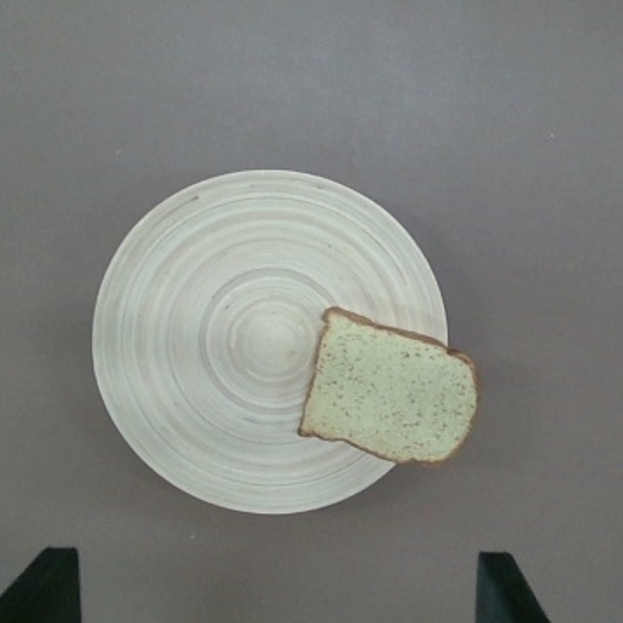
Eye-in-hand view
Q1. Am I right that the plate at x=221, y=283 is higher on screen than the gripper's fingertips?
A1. Yes.

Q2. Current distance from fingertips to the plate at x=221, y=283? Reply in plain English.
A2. I estimate 43.4cm.

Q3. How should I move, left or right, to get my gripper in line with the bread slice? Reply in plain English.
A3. Right!

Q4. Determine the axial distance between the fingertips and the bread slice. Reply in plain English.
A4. It's 39.8cm.

